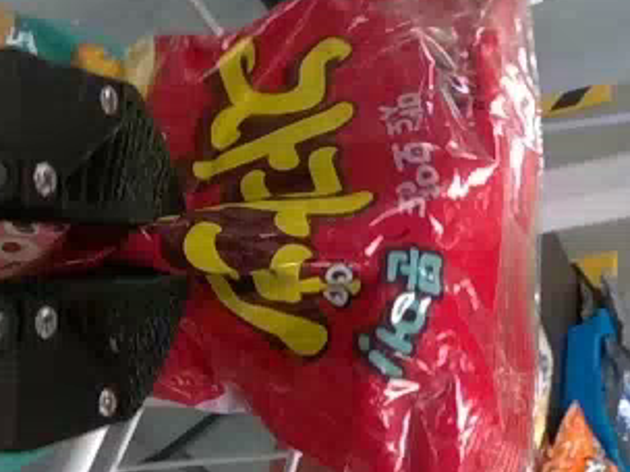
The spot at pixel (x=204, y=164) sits 17 cm from the camera.
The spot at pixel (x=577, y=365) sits 136 cm from the camera.
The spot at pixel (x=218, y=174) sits 17 cm from the camera.
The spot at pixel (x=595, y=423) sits 133 cm from the camera.
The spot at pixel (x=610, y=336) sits 147 cm from the camera.
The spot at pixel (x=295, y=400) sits 18 cm from the camera.
